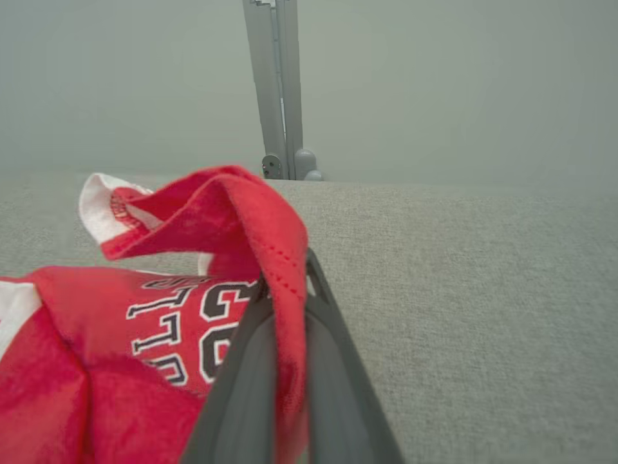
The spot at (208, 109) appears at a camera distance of 54 cm.
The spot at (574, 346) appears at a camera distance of 17 cm.
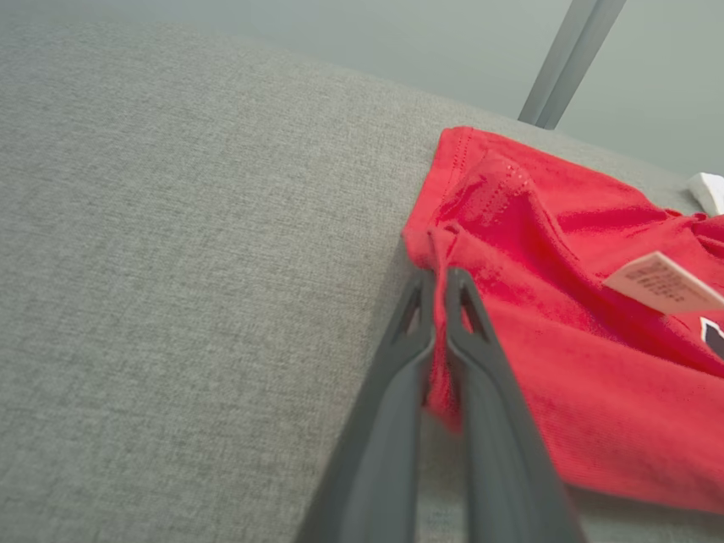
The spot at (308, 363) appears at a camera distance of 14 cm.
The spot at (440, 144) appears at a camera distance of 24 cm.
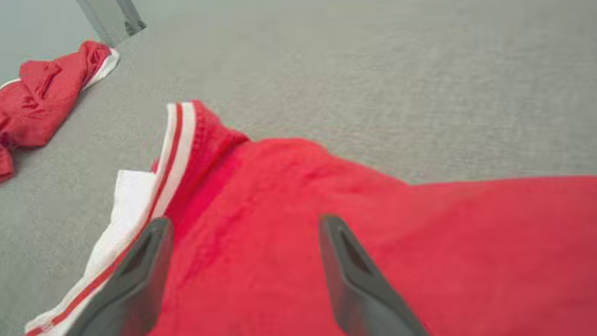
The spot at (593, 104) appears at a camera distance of 20 cm.
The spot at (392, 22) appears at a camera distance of 32 cm.
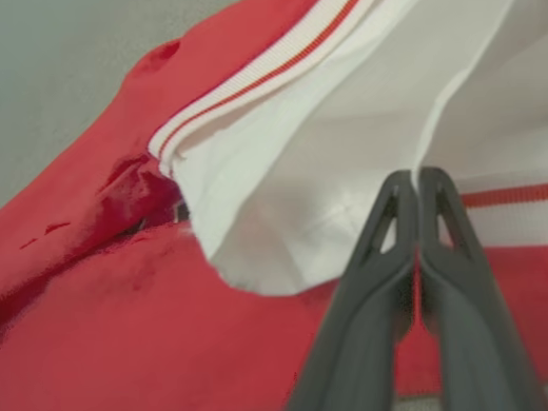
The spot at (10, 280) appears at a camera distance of 27 cm.
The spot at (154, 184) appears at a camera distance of 21 cm.
